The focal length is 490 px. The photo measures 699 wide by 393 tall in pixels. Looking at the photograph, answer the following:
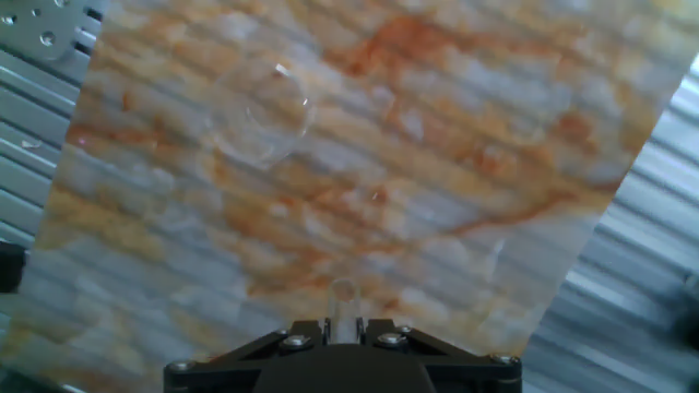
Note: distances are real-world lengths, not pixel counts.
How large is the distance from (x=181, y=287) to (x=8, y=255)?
214 mm

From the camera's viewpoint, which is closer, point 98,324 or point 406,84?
point 406,84

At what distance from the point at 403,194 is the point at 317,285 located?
0.16m

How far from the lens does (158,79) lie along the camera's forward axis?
1.816 ft

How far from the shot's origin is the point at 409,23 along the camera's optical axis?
53.0 centimetres

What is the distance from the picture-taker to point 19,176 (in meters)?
0.59

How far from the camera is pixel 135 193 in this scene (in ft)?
1.93

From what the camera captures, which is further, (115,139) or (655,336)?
(655,336)

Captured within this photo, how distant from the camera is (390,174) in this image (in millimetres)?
573

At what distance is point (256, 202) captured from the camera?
587mm

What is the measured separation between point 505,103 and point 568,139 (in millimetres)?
84

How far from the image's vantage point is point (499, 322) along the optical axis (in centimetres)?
61.6

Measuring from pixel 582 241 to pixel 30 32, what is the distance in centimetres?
66.7

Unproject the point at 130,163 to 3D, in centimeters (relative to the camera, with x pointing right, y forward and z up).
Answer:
(-26.0, 58.0, 3.4)

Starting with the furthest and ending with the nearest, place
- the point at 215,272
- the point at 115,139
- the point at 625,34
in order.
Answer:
1. the point at 215,272
2. the point at 115,139
3. the point at 625,34

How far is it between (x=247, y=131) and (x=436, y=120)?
0.21 metres

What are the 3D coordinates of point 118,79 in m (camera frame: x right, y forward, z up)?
(-0.262, 0.555, 0.126)

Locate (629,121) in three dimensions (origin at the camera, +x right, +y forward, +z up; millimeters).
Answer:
(307, 550, 78)

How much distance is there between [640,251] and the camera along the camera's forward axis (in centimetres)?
58.8

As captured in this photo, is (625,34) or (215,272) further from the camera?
(215,272)

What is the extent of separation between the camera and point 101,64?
1.809 feet

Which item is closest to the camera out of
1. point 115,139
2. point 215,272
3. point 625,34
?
point 625,34

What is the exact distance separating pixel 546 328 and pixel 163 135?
518 millimetres
